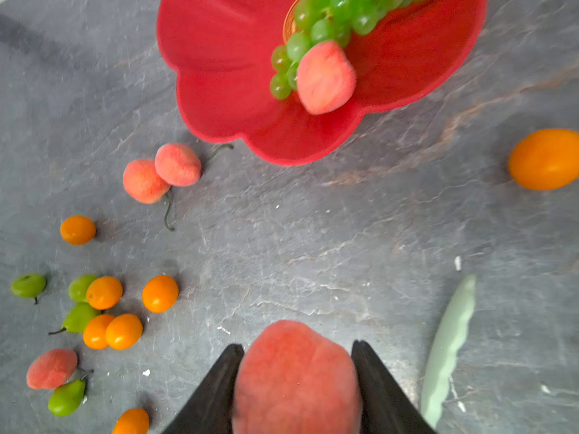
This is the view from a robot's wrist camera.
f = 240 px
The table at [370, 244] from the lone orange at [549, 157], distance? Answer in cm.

11.1 cm

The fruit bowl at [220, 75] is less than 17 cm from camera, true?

no

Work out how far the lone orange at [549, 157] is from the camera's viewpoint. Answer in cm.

12.8 cm

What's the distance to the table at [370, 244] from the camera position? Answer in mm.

187 mm

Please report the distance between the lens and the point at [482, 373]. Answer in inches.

6.1 in

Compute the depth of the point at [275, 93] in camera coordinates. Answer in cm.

20.9 cm

